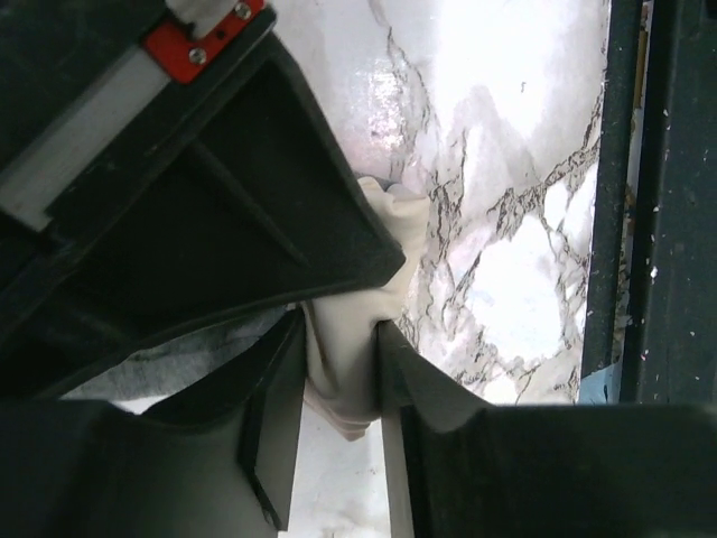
The 3D distance between the surface at (154,317) and the surface at (286,18) comes to 102 millimeters.
The estimated depth of the surface at (558,59) from the camera is 155 millimeters.
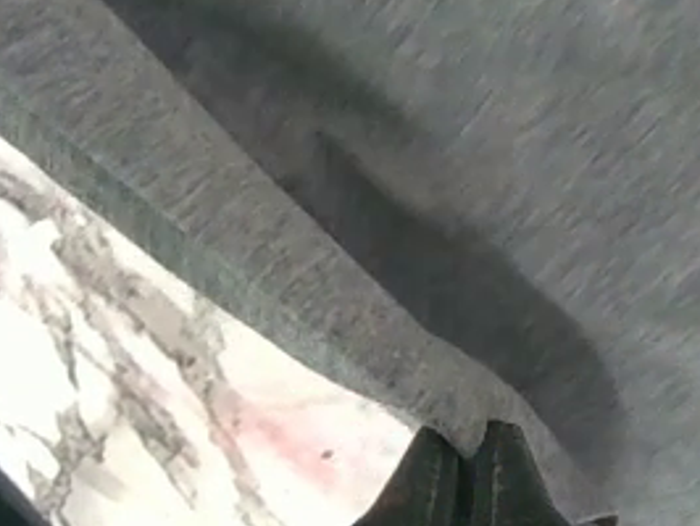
The 3D distance between the surface at (9,469) and the surface at (617,185) comes to 201 millimeters.
The estimated depth of the surface at (164,111) from the camera is 155 millimeters.
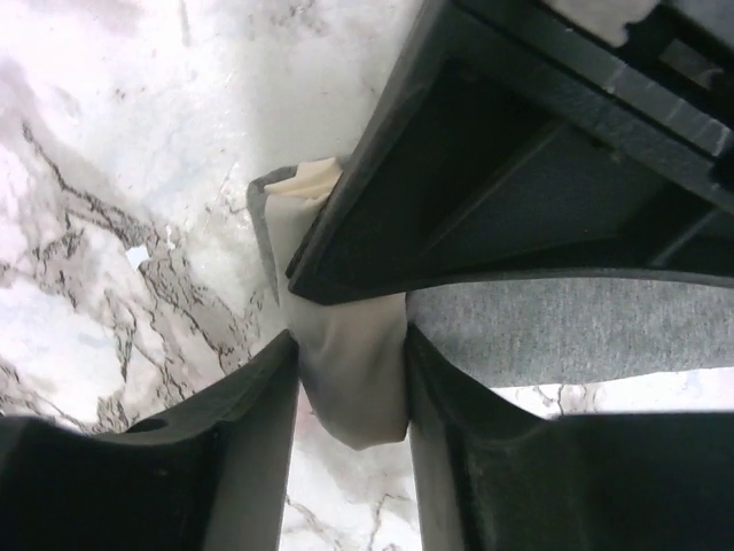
The 3D distance between the surface at (53,346) and the surface at (702,77) comes to 183 millimeters.
The estimated depth of the surface at (619,239) from the camera is 90 millimeters.
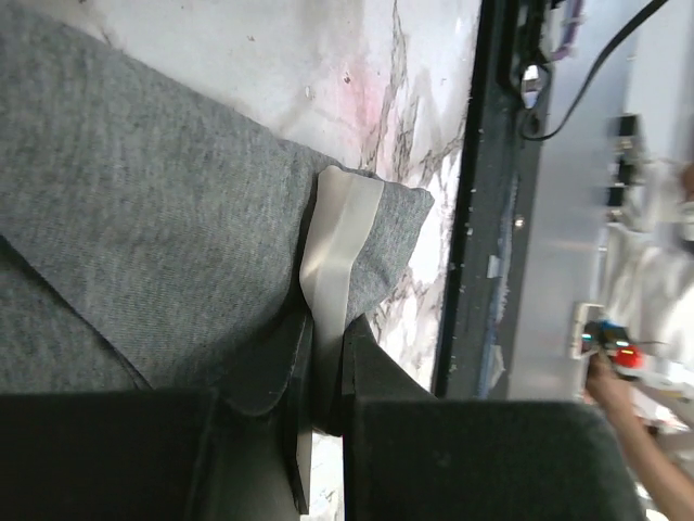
The 3D distance between the surface at (325,177) and the surface at (78,369) comes to 83 millimeters.
The estimated depth of the surface at (423,180) from the camera is 212 millimeters.
